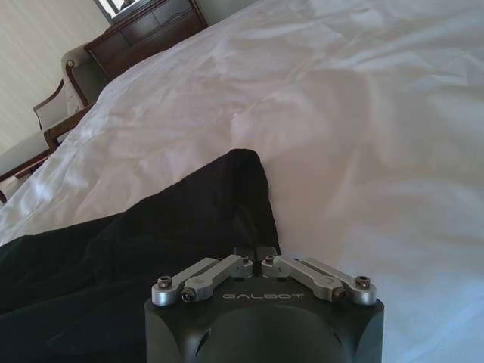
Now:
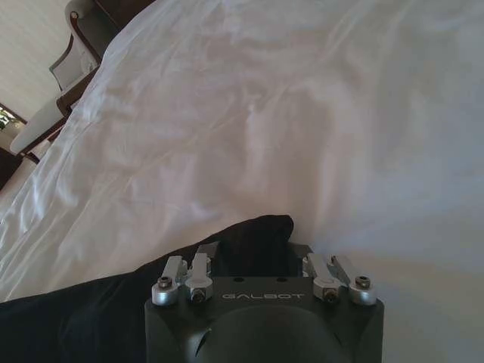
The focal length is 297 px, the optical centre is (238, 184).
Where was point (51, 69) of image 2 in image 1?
[35, 109]
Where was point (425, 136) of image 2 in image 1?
[334, 110]
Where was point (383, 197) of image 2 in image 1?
[311, 138]
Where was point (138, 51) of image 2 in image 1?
[138, 88]
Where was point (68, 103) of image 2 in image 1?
[56, 135]
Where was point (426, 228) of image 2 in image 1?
[330, 145]
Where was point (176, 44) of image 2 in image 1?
[174, 82]
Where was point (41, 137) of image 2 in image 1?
[11, 171]
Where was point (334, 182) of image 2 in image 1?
[286, 137]
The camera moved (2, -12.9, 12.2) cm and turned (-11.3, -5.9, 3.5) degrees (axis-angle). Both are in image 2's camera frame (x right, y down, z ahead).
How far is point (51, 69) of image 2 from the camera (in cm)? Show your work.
Same point in image 1: (35, 109)
Lens distortion: small
Corrected for the turn = (35, 109) rotated by (11.3, 5.9, -3.5) degrees = (60, 62)
Disparity in x = 60 − 51 = 9 px, too small to triangulate
Estimated depth ≈ 345.1 cm
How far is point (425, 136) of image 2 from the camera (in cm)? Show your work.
Same point in image 1: (334, 110)
Lens distortion: small
Corrected for the turn = (334, 110) rotated by (11.3, 5.9, -3.5) degrees = (371, 31)
Disparity in y = 31 − 136 = -105 px
Pixels from centre = 31 − 184 = -153 px
Depth = (focal length × move down − pixels from centre × move ahead) / disparity = (297 × (-12.9) − (-153) × 12.2) / (-105) = (-3831.3 − (-1866.6)) / (-105) = -1964.7 / (-105) = 18.7 cm
